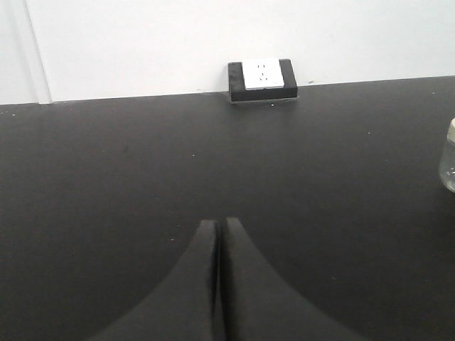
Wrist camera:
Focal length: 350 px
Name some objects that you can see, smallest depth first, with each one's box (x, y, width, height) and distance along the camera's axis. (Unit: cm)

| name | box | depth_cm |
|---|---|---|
| clear glass bottle | [439, 119, 16, 74] | 43.5 |
| black white power outlet | [228, 59, 69, 43] | 78.8 |

